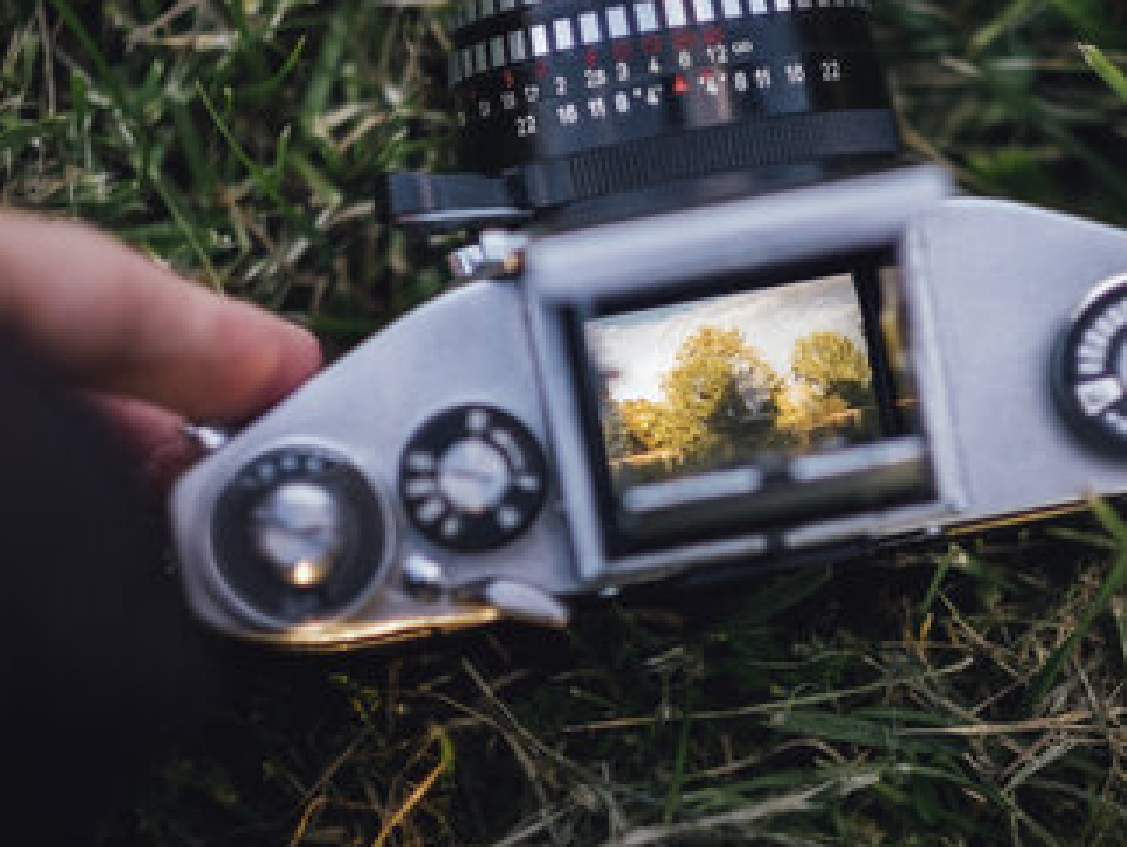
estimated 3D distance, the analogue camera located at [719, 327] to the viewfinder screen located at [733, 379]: 0.7 cm
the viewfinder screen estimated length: 3.7 cm
